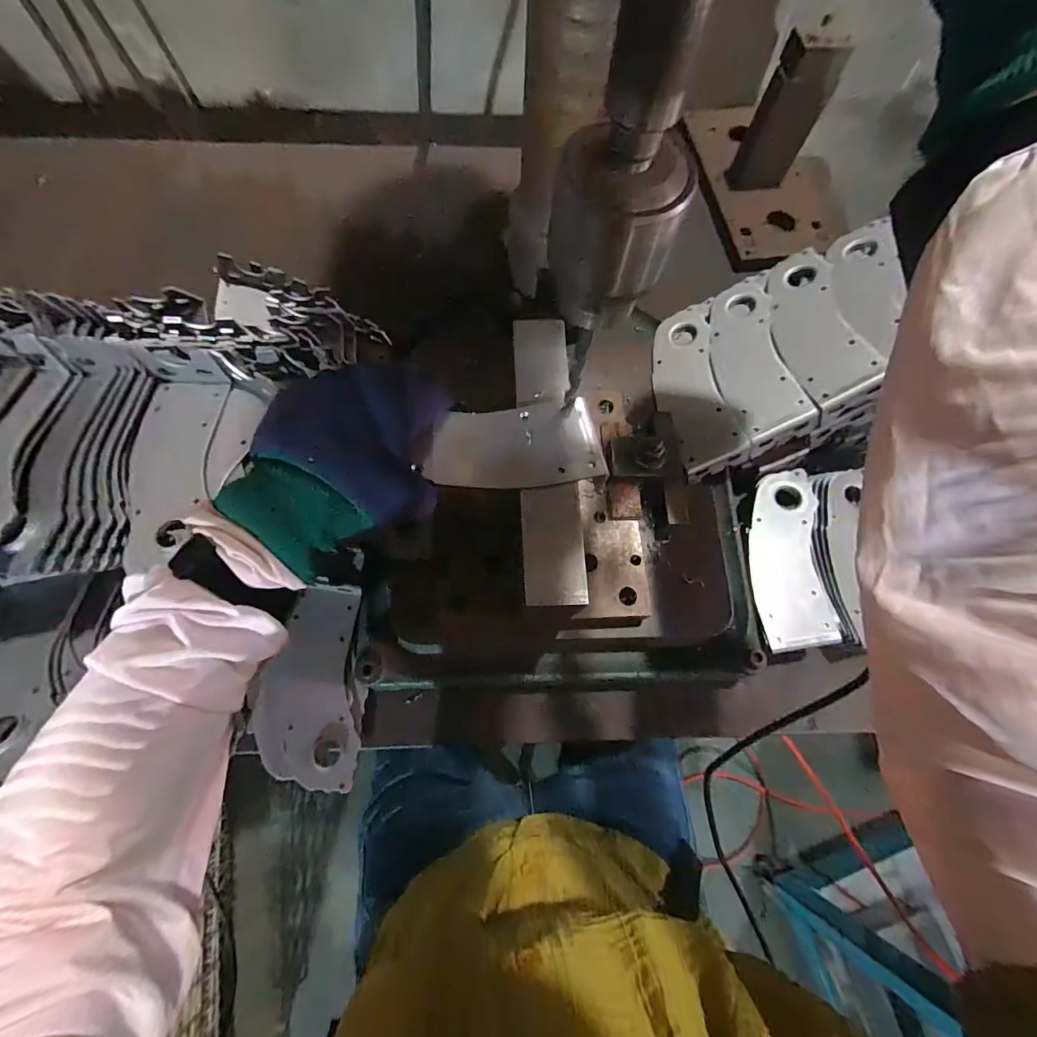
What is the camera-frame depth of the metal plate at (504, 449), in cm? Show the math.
Opposite edges: (424, 467), (601, 446)
Actual span across the line of sight ≈ 12.1 cm
Apparent span = √((601 − 424)² + (467 − 446)²) = 178 px
Focal length ≈ 460 px
Depth = focal length × actual span / apparent span = 460 × 12.1 / 178 = 31.3 cm
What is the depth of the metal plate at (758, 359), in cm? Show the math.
Opposite edges: (727, 289), (782, 441)
Actual span across the line of sight ≈ 16.0 cm
Apparent span = √((782 − 727)² + (441 − 289)²) = 162 px
Depth = focal length × actual span / apparent span = 460 × 16.0 / 162 = 45.4 cm
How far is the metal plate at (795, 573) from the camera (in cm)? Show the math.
Opposite edges: (770, 474), (802, 650)
Actual span across the line of sight ≈ 17.5 cm
Apparent span = √((802 − 770)² + (650 − 474)²) = 179 px
Depth = focal length × actual span / apparent span = 460 × 17.5 / 179 = 45.0 cm
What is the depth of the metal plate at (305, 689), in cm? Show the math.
Opposite edges: (310, 586), (310, 791)
Actual span across the line of sight ≈ 18.7 cm
Apparent span = 791 − 586 = 205 px
Depth = focal length × actual span / apparent span = 460 × 18.7 / 205 = 42.0 cm
